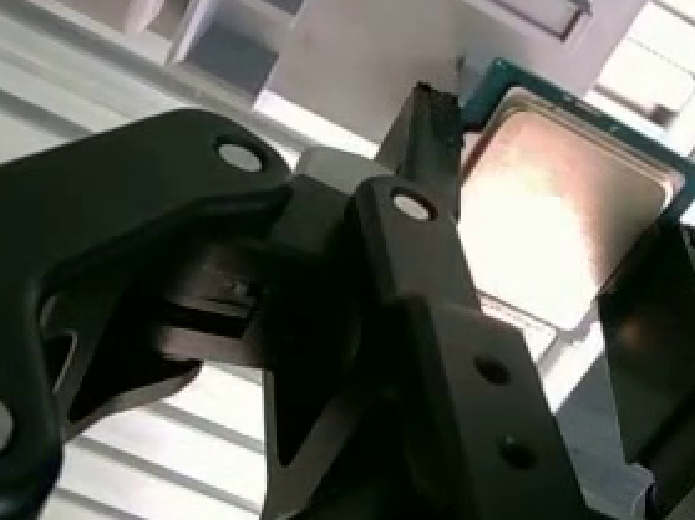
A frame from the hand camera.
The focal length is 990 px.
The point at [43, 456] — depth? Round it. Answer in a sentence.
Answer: From the viewpoint of this photo, the point at [43, 456] is 7 cm away.
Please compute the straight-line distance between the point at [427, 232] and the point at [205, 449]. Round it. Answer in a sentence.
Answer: The straight-line distance between the point at [427, 232] and the point at [205, 449] is 41 cm.
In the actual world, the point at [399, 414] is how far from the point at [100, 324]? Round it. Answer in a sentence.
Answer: The real-world distance between the point at [399, 414] and the point at [100, 324] is approximately 3 cm.
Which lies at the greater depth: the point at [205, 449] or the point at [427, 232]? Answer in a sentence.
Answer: Between the point at [205, 449] and the point at [427, 232], the greater distance from the camera belongs to the point at [205, 449].
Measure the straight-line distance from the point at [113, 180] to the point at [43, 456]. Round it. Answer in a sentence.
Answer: The vector from the point at [113, 180] to the point at [43, 456] has a length of 4 cm.
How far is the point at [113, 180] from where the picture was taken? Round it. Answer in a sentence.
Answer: The depth of the point at [113, 180] is 10 cm.
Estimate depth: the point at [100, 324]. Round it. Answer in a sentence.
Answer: The point at [100, 324] lies at roughly 10 cm from the camera.
